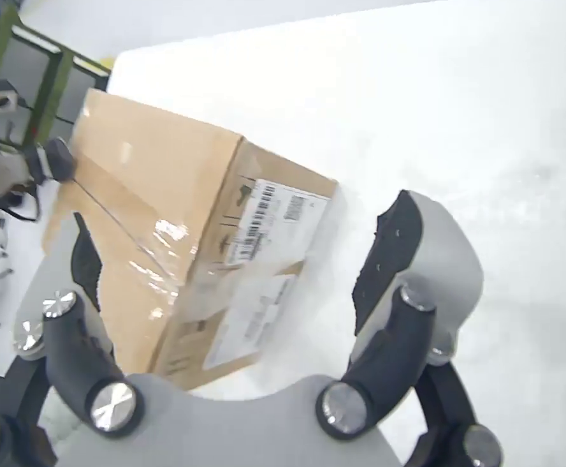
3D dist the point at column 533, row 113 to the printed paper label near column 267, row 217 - 23.5 centimeters.
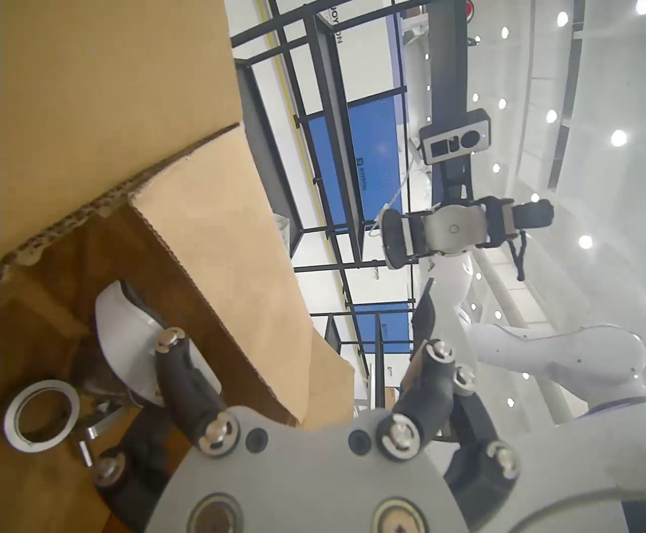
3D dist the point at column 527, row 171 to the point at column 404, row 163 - 327.1 centimeters.
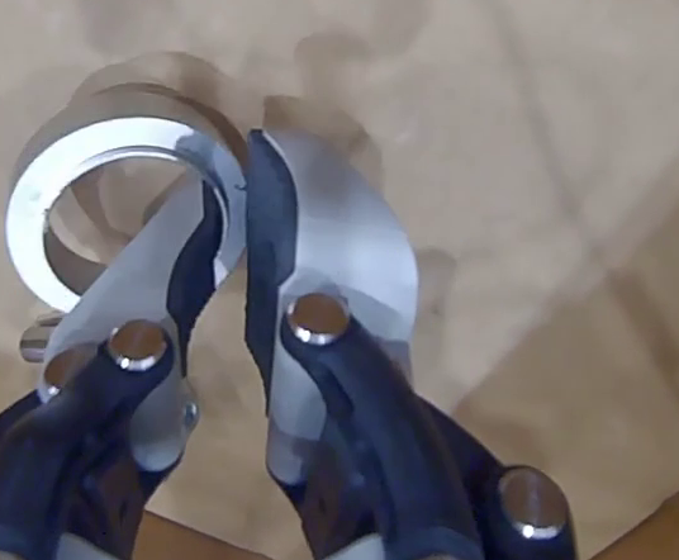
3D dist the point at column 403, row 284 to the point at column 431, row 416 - 2.1 centimeters.
